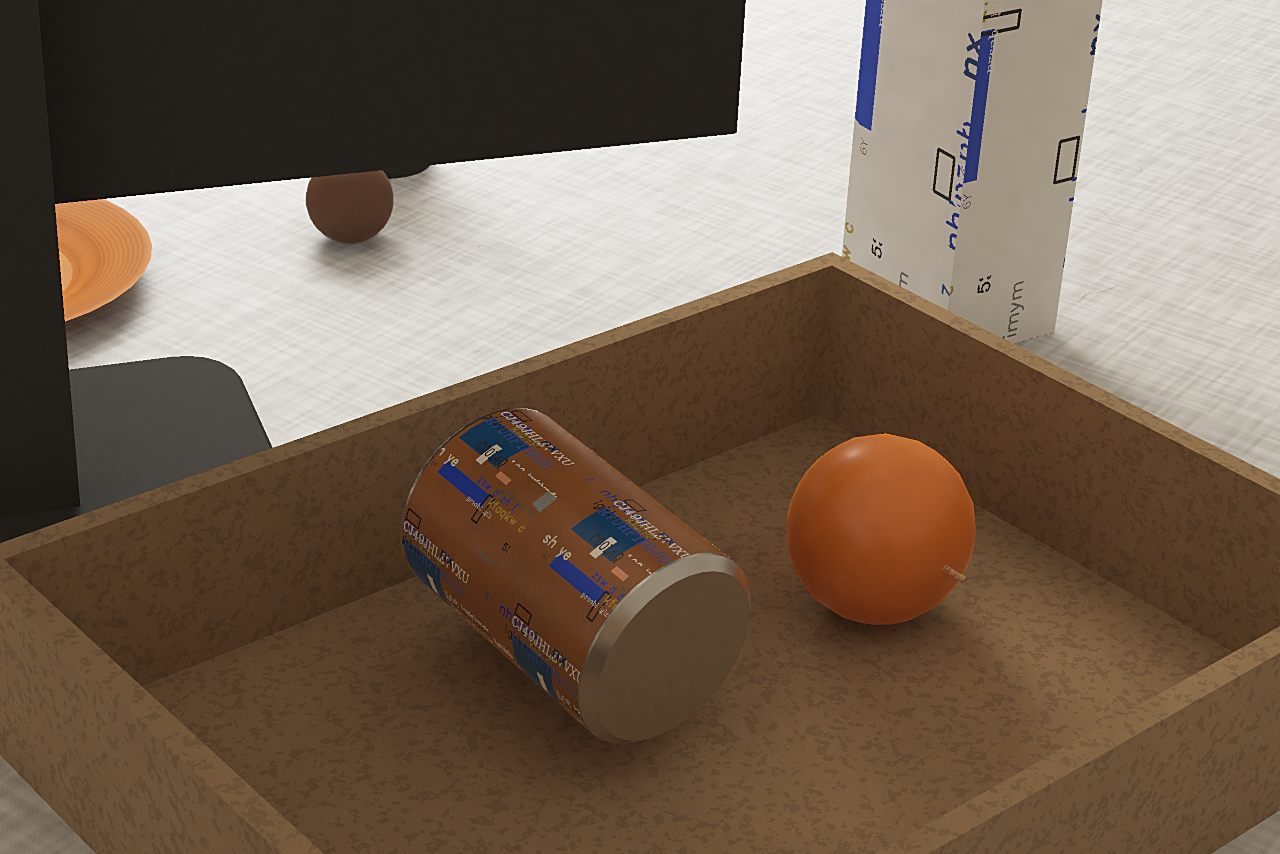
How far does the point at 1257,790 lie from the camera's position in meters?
0.81

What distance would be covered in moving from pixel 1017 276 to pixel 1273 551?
0.852 ft

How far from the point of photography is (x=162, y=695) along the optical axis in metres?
0.85

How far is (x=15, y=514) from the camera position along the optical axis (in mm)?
934

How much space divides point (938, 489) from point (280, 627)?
0.25 meters

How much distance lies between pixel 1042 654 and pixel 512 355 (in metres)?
0.31

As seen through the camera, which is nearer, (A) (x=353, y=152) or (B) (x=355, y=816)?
(B) (x=355, y=816)

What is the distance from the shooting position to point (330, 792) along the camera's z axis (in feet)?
2.65

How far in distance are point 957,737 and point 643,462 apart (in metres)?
0.20

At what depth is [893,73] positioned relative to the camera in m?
1.07

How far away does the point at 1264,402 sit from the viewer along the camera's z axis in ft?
3.55

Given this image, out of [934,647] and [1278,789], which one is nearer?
[1278,789]

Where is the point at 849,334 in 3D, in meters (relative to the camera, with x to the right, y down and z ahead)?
(0.089, -0.039, 1.016)

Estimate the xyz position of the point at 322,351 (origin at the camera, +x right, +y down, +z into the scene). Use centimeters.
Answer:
(-14.3, -3.4, 108.4)

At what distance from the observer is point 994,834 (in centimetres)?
70.1

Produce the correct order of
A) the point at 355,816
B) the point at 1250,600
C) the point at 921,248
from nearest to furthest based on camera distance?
the point at 355,816, the point at 1250,600, the point at 921,248

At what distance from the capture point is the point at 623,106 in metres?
0.97
